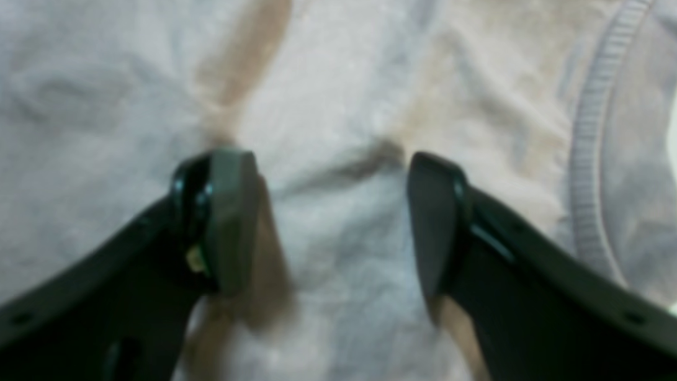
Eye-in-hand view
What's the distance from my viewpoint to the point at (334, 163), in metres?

0.140 metres.

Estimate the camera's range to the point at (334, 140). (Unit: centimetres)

Its depth is about 14.1 centimetres.

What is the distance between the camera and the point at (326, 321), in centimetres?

It's roughly 13.6 centimetres from the lens.

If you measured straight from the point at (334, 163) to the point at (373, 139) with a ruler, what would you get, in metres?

Around 0.019 metres.

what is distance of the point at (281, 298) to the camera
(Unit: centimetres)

Roughly 13.7 centimetres.

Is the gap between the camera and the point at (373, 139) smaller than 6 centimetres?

Nope.

